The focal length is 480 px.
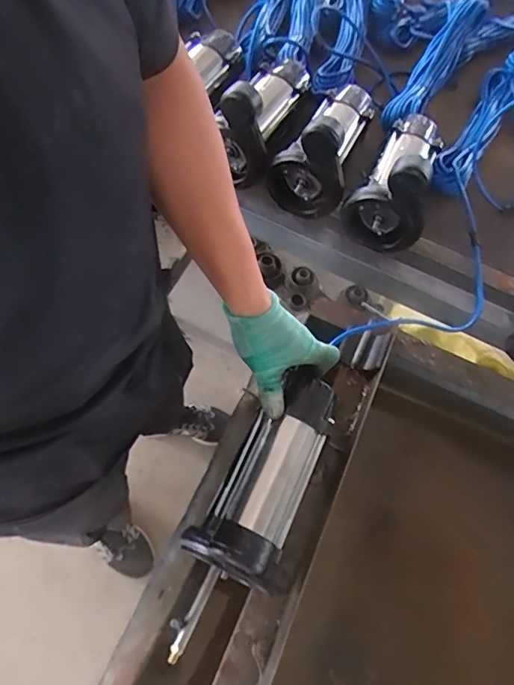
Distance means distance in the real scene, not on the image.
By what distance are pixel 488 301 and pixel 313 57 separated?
0.53 metres

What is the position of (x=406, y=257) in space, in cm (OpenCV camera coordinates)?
(24.1, -13.8, 77.0)

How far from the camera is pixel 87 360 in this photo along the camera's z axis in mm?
352

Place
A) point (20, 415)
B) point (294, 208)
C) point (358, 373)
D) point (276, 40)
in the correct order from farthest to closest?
point (276, 40) → point (294, 208) → point (358, 373) → point (20, 415)

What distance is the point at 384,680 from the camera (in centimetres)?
67.9

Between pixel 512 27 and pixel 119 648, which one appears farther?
pixel 512 27

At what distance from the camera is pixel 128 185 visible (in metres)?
0.32

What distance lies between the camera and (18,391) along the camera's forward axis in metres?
0.31

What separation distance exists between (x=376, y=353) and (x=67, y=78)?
52.5 centimetres

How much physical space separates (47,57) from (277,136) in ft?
2.35

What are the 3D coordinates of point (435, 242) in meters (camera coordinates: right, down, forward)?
(0.293, -0.163, 0.784)

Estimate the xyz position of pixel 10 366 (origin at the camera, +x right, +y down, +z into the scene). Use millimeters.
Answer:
(-150, 14, 291)

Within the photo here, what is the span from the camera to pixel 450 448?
2.649 feet

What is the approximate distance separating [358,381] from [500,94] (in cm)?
66.5

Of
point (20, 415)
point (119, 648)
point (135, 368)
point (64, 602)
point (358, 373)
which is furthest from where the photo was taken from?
point (64, 602)

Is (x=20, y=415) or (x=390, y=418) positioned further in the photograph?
(x=390, y=418)

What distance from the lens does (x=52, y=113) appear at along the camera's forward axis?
235 mm

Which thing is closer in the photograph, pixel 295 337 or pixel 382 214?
pixel 295 337

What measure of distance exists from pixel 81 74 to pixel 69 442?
0.29 meters

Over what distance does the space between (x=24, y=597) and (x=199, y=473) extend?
50.0 cm

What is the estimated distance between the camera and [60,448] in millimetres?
410

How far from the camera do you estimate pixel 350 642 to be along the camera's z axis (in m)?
0.69

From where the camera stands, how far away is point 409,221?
0.72 meters
